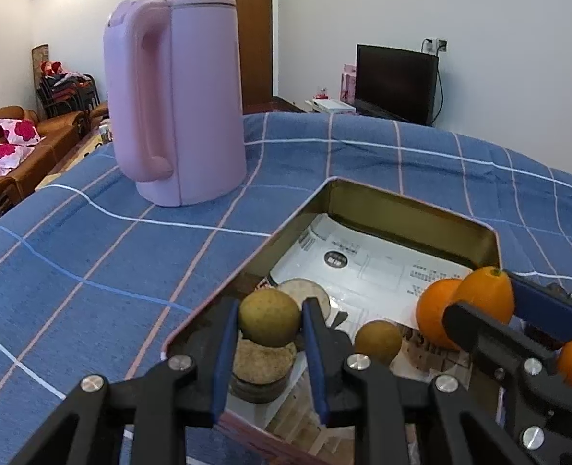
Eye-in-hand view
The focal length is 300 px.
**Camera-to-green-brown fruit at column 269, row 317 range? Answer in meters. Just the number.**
0.107

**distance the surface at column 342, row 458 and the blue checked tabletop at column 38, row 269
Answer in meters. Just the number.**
0.267

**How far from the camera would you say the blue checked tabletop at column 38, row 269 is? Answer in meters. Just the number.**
0.187

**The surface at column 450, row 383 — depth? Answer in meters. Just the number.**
0.065

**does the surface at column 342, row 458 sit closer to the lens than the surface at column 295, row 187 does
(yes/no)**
yes

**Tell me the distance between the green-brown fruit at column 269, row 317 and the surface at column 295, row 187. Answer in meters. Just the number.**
0.239

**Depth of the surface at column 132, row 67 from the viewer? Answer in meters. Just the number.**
0.166

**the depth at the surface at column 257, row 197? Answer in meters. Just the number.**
0.310

